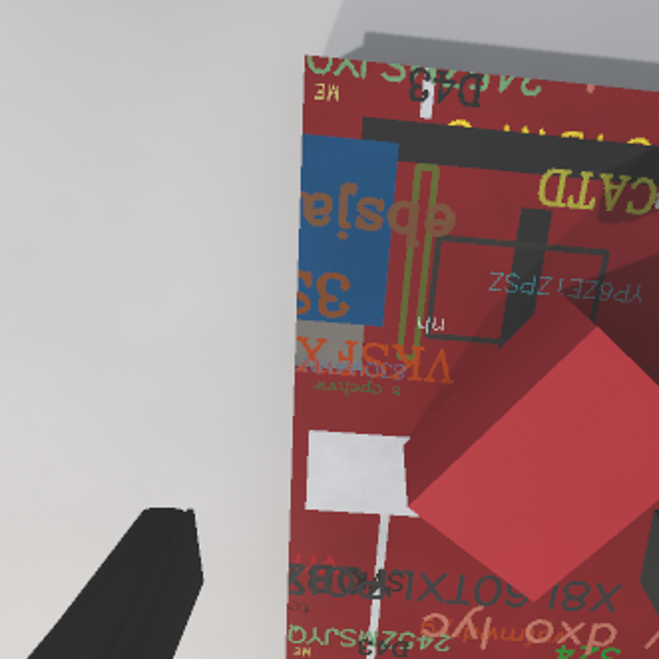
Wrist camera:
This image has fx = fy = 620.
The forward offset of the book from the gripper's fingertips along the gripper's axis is 10.7 cm.
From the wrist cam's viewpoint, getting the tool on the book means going up.
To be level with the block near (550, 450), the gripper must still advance 7.0 cm.
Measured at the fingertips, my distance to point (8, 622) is 24.2 cm.
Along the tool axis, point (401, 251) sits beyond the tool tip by 10.7 cm.
